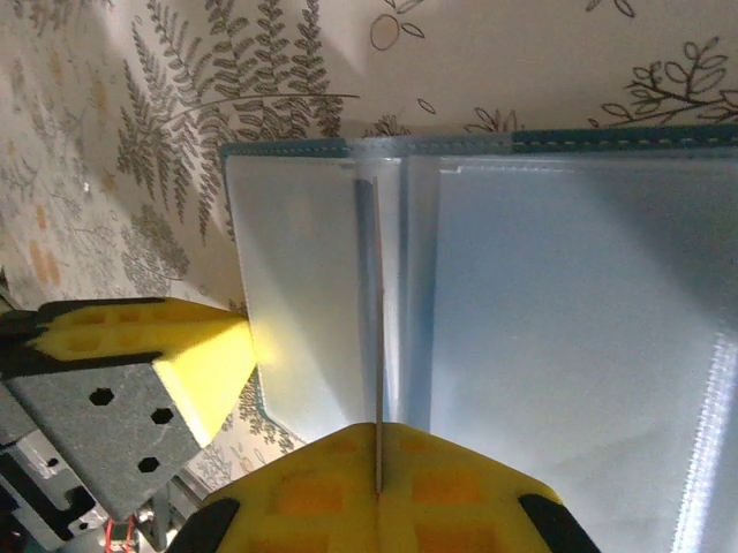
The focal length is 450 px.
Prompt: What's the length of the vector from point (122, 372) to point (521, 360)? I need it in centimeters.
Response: 10.5 cm.

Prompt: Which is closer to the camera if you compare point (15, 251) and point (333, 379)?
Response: Point (333, 379).

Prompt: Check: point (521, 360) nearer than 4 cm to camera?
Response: No.

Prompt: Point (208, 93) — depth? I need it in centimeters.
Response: 15.9 cm.

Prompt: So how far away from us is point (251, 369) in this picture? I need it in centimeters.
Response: 16.2 cm.

